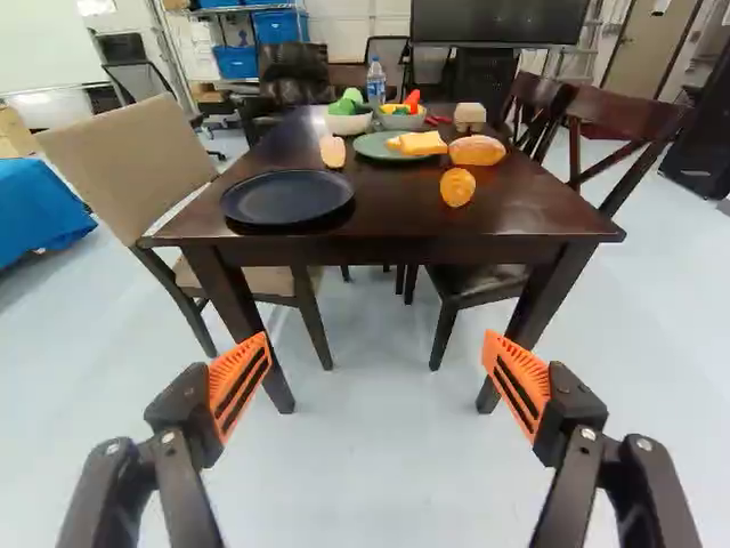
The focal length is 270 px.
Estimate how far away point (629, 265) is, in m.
1.457
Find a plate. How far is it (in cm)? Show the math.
Location: (292, 196)
Opposite edges: (222, 207), (352, 188)
Size in pixels = √((352 − 222)² + (207 − 188)²) = 131 px
Physical size ≈ 23.7 cm
Depth = focal length × physical size / size in pixels = 270 × 23.7 / 131 = 48.8 cm
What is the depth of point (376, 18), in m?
3.178
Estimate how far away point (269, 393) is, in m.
0.800
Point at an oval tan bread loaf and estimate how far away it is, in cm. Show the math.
Location: (475, 148)
Opposite edges: (448, 150), (505, 150)
Size in pixels = 505 − 448 = 57 px
Physical size ≈ 13.3 cm
Depth = focal length × physical size / size in pixels = 270 × 13.3 / 57 = 63.0 cm
